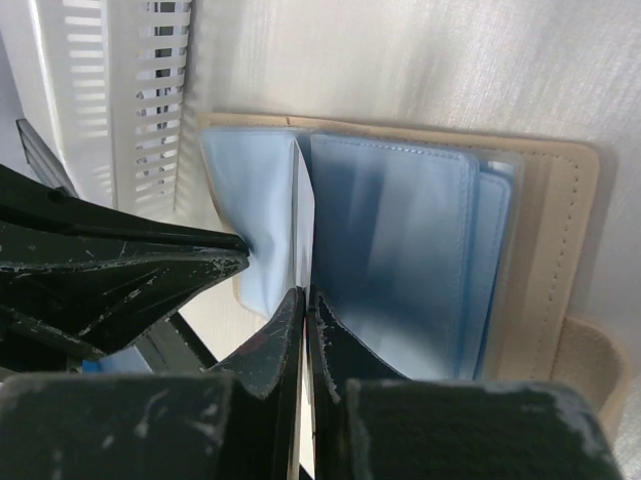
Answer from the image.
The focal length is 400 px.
the point at (285, 382) depth value: 71 mm
the point at (539, 191) depth value: 93 mm
the point at (80, 82) camera range: 249 mm
